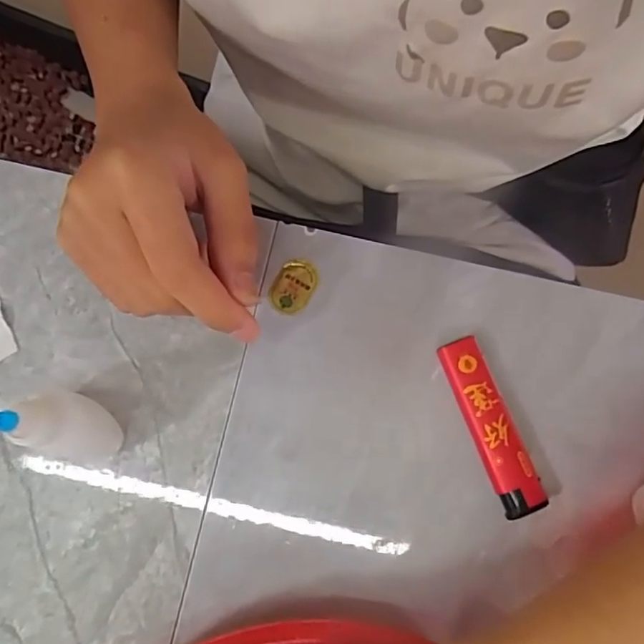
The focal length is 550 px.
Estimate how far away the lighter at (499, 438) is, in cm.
24.3
